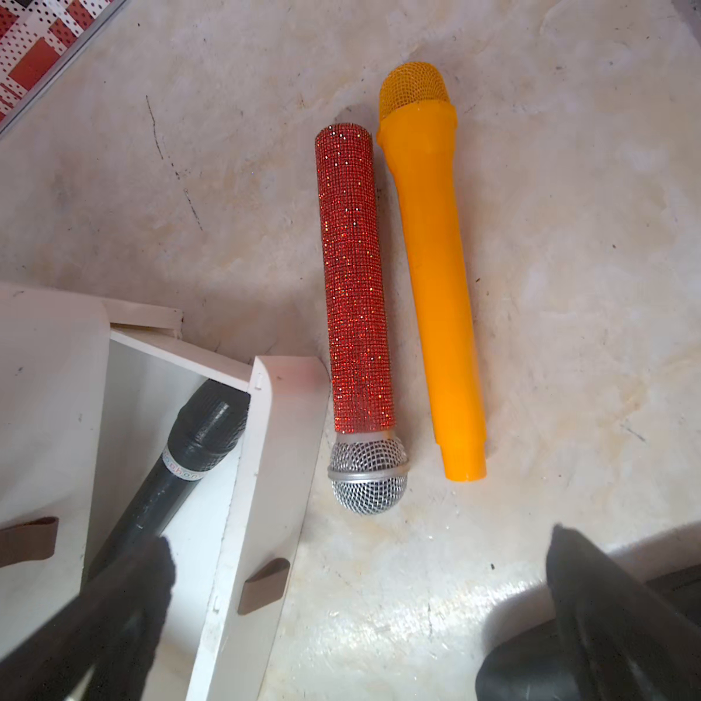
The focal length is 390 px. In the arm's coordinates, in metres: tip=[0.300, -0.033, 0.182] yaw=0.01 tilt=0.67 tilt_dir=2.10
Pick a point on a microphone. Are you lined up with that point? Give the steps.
Microphone: at (186, 474)
Spot straight below the gripper: (450, 464)
Error right in the picture: about -0.186 m
Error up in the picture: about -0.017 m
Picture right, in the arm's axes = (cos(yaw), sin(yaw)) = (cos(0.01), sin(0.01)) = (1.000, 0.010)
Picture up, in the arm's axes = (-sin(yaw), cos(yaw)) = (-0.010, 1.000)
Move = error right * picture right + error up * picture up = -0.186 * (1.000, 0.010) + (-0.017) * (-0.010, 1.000) = (-0.186, -0.019) m
Target = tip + move = (0.300, -0.033) + (-0.186, -0.019) = (0.114, -0.052) m
Distance to move = sqrt((-0.186)^2 + (-0.019)^2) = 0.187 m
Lined up (within 0.02 m)? 0.187 >= 0.02, so no
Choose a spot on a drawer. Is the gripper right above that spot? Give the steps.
Drawer: at (276, 425)
Spot straight below the gripper: (450, 464)
Error right in the picture: about -0.099 m
Error up in the picture: about 0.020 m
Picture right, in the arm's axes = (cos(yaw), sin(yaw)) = (cos(0.01), sin(0.01)) = (1.000, 0.010)
Picture up, in the arm's axes = (-sin(yaw), cos(yaw)) = (-0.010, 1.000)
Move = error right * picture right + error up * picture up = -0.099 * (1.000, 0.010) + 0.020 * (-0.010, 1.000) = (-0.099, 0.019) m
Target = tip + move = (0.300, -0.033) + (-0.099, 0.019) = (0.201, -0.014) m
Distance to move = sqrt((-0.099)^2 + 0.019^2) = 0.101 m
Lined up (within 0.02 m)? 0.101 >= 0.02, so no
